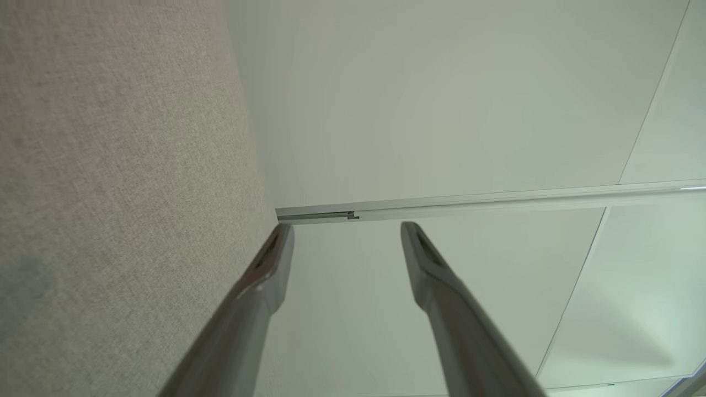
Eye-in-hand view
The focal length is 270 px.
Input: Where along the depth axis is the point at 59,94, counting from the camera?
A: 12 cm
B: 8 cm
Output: A: 12 cm
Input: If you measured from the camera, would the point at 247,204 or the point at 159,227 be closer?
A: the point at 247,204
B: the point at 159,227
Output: B: the point at 159,227
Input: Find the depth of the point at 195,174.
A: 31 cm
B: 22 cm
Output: B: 22 cm
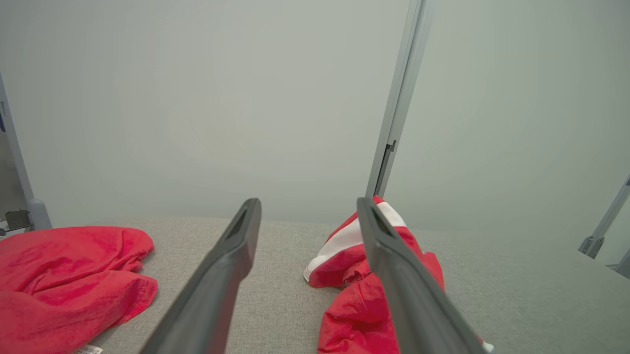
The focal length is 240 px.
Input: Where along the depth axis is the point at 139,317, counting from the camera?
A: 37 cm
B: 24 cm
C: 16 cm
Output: B: 24 cm
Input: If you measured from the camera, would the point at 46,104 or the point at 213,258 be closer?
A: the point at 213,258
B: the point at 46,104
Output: A: the point at 213,258
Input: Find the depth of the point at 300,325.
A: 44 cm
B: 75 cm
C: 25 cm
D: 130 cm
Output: C: 25 cm
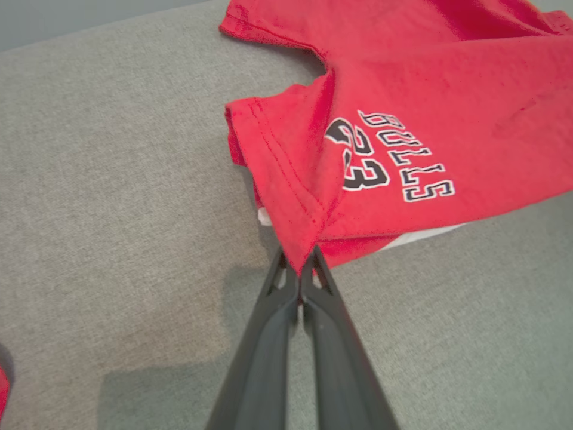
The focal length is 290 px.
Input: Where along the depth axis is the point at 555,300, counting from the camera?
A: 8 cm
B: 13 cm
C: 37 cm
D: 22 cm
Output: D: 22 cm
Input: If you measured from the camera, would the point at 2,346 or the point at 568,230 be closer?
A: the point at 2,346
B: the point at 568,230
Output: A: the point at 2,346
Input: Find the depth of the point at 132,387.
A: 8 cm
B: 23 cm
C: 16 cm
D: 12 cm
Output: C: 16 cm
